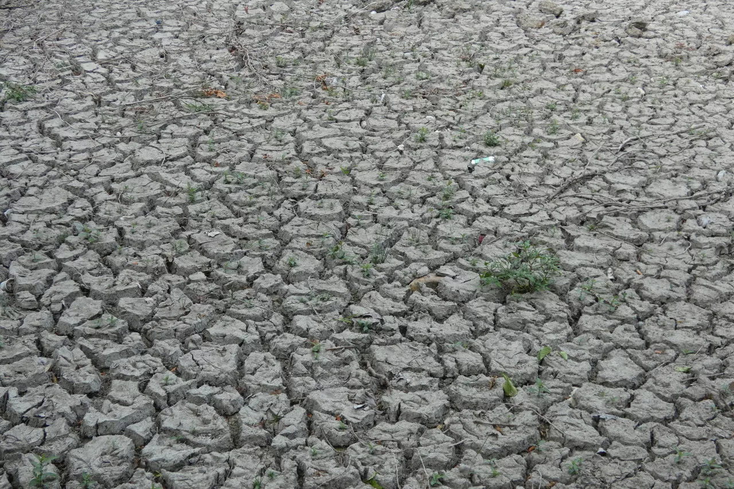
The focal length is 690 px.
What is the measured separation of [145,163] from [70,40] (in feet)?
6.52

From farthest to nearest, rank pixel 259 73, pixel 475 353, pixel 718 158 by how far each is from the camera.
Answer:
pixel 259 73, pixel 718 158, pixel 475 353

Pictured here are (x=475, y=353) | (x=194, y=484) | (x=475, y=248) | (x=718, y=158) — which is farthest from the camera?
(x=718, y=158)

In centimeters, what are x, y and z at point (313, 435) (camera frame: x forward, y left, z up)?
(252, 19, -70)

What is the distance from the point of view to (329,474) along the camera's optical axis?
2.37 metres

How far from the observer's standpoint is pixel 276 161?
4035mm

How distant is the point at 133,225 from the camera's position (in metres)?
3.46

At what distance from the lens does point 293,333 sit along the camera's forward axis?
9.64 ft

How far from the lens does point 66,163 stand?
390cm

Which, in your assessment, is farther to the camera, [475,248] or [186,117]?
[186,117]

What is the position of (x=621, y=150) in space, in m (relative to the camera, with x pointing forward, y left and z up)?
(4.20, -1.55, 0.57)

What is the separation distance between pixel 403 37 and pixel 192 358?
12.3 ft

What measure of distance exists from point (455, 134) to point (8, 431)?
9.74ft

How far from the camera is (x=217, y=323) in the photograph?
2963 mm

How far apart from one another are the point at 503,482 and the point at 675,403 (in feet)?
2.65

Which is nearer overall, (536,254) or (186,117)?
(536,254)

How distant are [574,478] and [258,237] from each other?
73.2 inches

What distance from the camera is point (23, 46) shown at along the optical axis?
16.9 ft

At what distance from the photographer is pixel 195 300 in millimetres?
3076

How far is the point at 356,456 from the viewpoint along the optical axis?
2.44 metres

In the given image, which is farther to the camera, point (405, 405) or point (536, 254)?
point (536, 254)

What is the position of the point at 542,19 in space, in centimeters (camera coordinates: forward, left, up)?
(591, -151, 193)

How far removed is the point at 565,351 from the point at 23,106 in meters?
3.63
